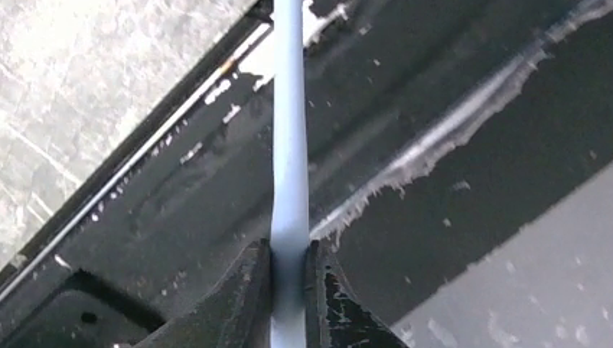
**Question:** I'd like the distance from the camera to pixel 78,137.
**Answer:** approximately 0.21 meters

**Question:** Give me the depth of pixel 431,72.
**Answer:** approximately 0.20 meters

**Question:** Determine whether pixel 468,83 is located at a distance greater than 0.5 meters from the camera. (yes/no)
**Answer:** no

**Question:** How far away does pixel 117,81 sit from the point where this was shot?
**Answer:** approximately 0.20 meters

